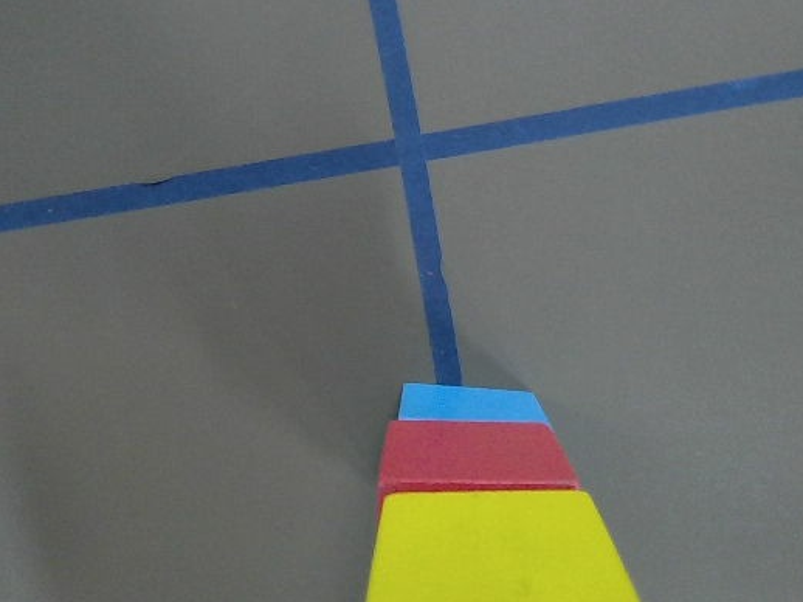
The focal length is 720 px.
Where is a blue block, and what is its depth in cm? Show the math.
Location: (425, 399)
Edge pixels: (402, 401), (538, 404)
Size in the image = sqrt((538 - 402)^2 + (404 - 401)^2) = 136 px
Real size ≈ 4.9 cm
Depth = focal length * real size / size in the image = 720 * 4.9 / 136 = 25.9 cm
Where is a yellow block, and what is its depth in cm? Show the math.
Location: (464, 560)
Edge pixels: (374, 560), (620, 560)
Size in the image = 620 - 374 = 246 px
Real size ≈ 5.1 cm
Depth = focal length * real size / size in the image = 720 * 5.1 / 246 = 14.9 cm
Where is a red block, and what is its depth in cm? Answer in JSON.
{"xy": [430, 456], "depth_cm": 20.2}
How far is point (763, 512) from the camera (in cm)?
28.3
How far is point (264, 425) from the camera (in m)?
0.280
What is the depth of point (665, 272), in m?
0.275
